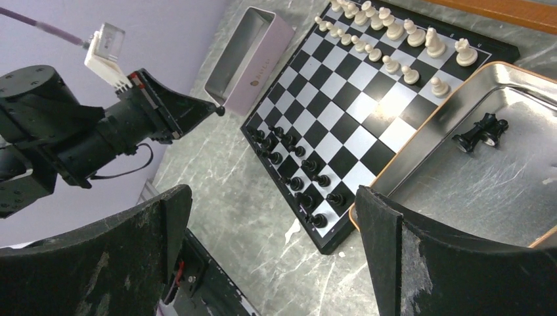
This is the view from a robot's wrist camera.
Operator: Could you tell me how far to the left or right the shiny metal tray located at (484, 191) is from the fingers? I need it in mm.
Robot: 186 mm right.
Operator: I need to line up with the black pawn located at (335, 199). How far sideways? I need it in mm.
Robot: Approximately 64 mm right.
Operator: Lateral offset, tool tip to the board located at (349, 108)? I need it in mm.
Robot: Probably 89 mm right.
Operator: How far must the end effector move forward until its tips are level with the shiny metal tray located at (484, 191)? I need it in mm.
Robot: I'd say 59 mm.
